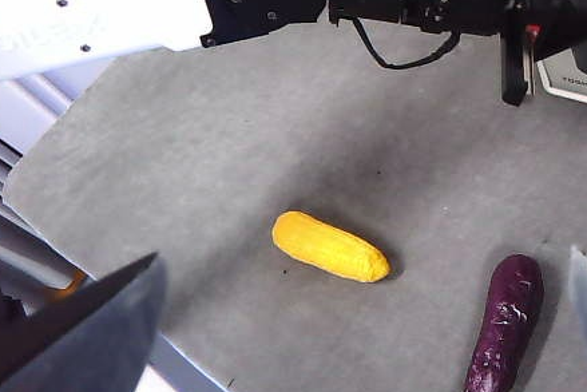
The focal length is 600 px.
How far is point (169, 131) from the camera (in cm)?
80.3
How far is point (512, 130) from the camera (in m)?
0.606
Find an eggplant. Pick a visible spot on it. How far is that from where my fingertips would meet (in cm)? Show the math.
Where the fingertips would meet: pixel (375, 267), depth ≈ 13.4 cm
Eggplant: pixel (515, 296), depth ≈ 46.8 cm
Forward = object depth − fingertip depth = 46.8 − 13.4 = 33.4 cm
Right of the fingertips ≈ 10.8 cm
Down from the fingertips ≈ 8.7 cm
Distance = √(forward² + right² + down²) = √(33.4² + 10.8² + 8.7²) = 36.2 cm
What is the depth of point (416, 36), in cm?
73.4
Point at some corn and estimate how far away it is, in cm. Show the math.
Pixel: (309, 240)
Edges: (322, 269), (340, 229)
Apparent span = √((340 − 322)² + (269 − 229)²) = 44 px
Actual span ≈ 4.1 cm
Depth = focal length × actual span ÷ apparent span = 600 × 4.1 ÷ 44 = 55.9 cm
